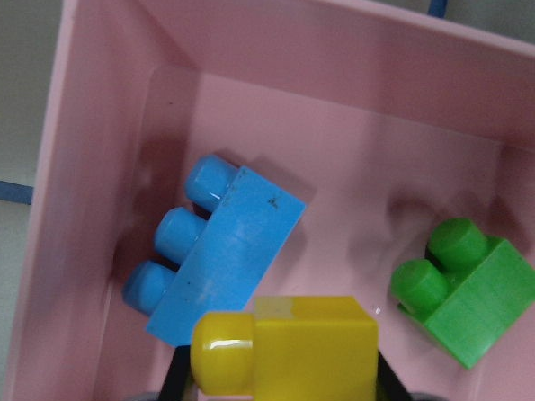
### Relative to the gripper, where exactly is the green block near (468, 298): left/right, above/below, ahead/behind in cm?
Right: 10 cm, up: 1 cm, forward: 6 cm

